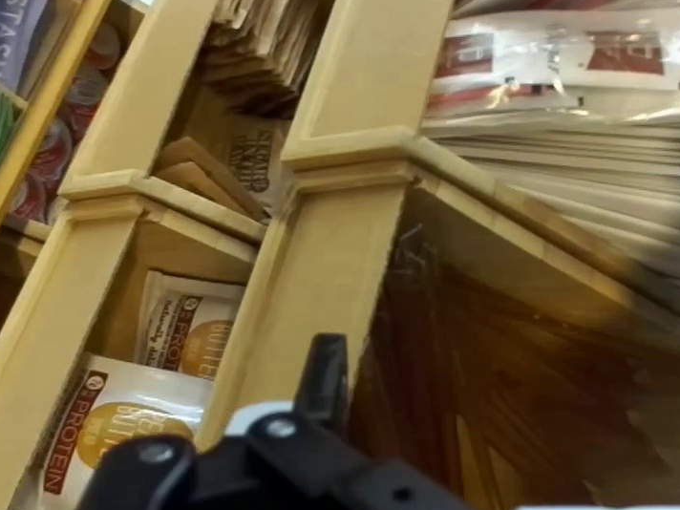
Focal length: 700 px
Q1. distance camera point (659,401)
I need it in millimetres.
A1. 278 millimetres

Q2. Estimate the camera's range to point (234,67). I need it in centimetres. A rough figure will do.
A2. 35 centimetres

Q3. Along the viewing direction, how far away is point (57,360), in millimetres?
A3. 274 millimetres

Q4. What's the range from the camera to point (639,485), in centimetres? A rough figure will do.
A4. 27 centimetres

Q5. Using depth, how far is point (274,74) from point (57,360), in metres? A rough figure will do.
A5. 0.17 metres

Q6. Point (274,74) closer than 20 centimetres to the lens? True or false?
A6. false

